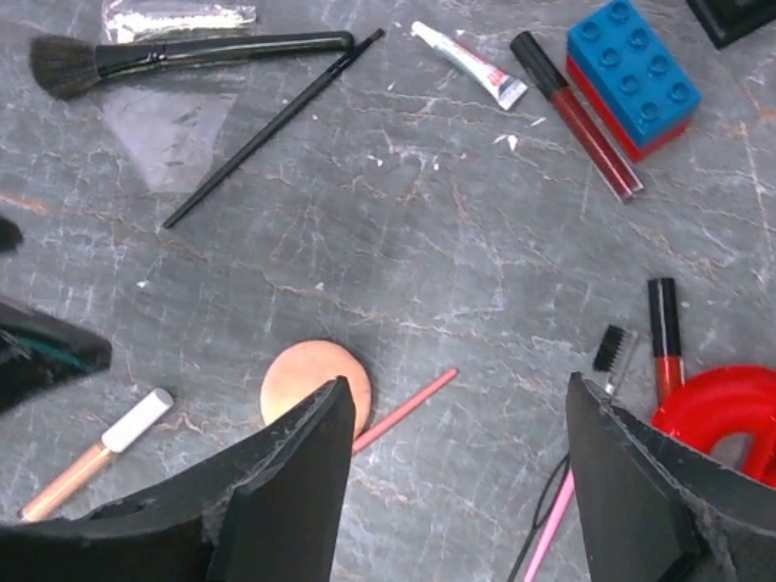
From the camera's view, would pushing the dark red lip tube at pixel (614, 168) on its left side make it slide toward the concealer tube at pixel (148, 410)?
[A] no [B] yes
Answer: [A]
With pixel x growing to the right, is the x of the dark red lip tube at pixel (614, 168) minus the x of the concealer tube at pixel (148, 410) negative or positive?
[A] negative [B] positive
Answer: [B]
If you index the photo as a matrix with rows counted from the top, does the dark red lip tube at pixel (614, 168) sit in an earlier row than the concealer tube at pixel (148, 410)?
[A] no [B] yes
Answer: [B]
